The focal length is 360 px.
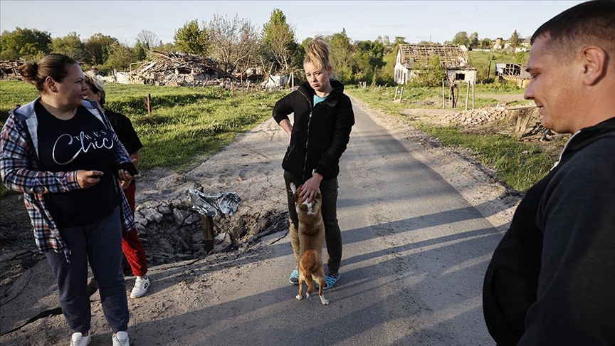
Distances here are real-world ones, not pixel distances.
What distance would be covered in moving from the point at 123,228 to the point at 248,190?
139 inches

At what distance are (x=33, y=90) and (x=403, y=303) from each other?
32542 mm

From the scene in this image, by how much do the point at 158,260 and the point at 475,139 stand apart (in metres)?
10.1

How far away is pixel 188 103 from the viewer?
2314cm

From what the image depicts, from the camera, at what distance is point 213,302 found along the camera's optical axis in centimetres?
362

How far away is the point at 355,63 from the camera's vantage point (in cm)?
6194

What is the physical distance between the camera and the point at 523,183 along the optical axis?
270 inches

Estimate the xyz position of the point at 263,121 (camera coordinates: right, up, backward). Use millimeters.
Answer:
(-1965, 2280, -16062)

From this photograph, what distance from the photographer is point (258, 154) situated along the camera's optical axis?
32.4ft

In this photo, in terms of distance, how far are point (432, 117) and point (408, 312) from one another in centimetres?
1603

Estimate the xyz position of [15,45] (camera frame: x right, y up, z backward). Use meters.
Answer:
(-50.45, 21.94, -62.78)

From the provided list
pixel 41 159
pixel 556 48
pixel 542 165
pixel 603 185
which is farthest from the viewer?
pixel 542 165

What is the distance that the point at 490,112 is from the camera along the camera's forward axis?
15398mm

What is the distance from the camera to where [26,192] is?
97.7 inches

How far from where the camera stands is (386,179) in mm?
7520

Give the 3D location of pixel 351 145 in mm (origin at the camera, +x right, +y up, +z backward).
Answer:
(1308, 819, -10867)

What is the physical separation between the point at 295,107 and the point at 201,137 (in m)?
8.70

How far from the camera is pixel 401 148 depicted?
1060 centimetres

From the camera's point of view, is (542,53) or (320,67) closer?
(542,53)

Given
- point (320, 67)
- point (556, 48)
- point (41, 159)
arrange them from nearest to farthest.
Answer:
point (556, 48), point (41, 159), point (320, 67)

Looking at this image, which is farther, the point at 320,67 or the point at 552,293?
the point at 320,67

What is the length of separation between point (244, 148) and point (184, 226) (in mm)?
5077

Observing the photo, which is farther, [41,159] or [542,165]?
[542,165]
